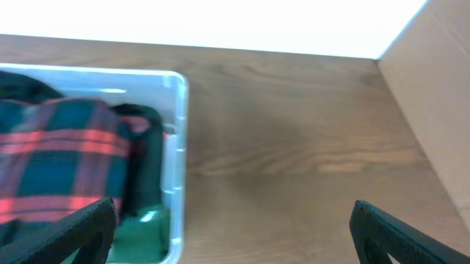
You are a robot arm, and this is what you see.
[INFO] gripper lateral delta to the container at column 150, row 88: left 135 millimetres
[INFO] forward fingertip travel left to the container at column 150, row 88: 307 millimetres
